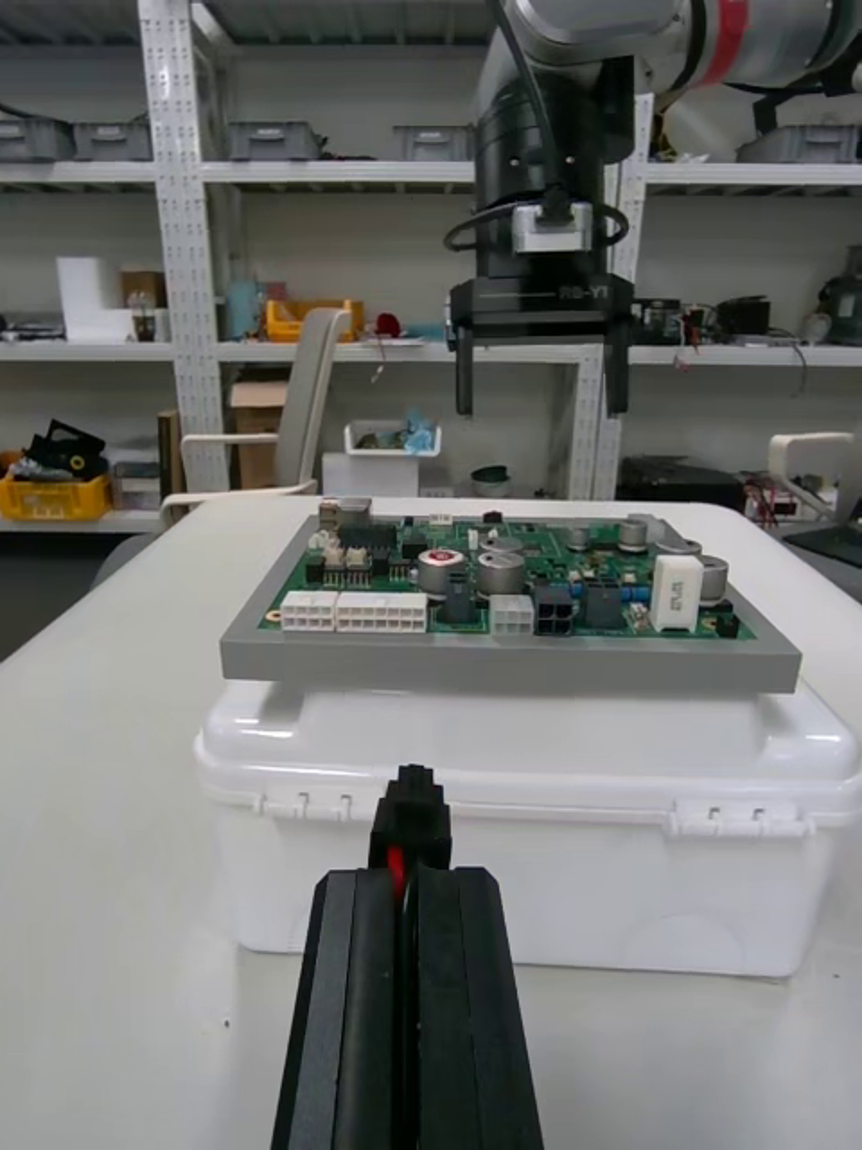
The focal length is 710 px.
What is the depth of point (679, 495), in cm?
275.4
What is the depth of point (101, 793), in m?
0.388
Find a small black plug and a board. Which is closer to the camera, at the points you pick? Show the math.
Small black plug: pixel (408, 831), depth: about 12.0 cm
Board: pixel (514, 601), depth: about 24.9 cm
Compare the depths: 12.0 < 24.9
Closer: small black plug
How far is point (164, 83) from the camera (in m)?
2.216
